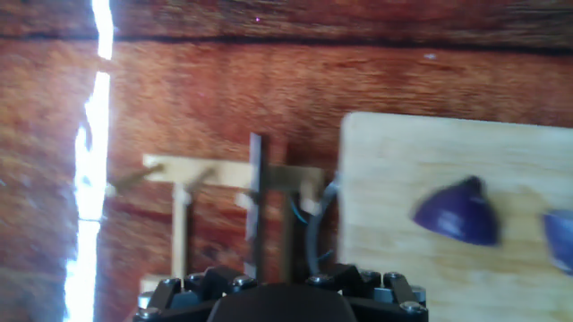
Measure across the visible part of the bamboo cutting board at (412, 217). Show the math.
Physical span ≈ 17.1 cm
Endpoints: (340, 217), (539, 217)
Span in pixels = 539 - 340 = 199 px
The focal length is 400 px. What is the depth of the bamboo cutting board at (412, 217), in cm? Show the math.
Depth = focal length × physical span / span in pixels = 400 × 17.1 / 199 = 34.4 cm
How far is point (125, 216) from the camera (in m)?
0.370
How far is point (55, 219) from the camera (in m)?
0.370
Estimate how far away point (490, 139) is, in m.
0.345
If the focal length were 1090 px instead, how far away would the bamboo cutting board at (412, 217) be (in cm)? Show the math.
Depth = focal length × physical span / span in pixels = 1090 × 17.1 / 199 = 93.7 cm
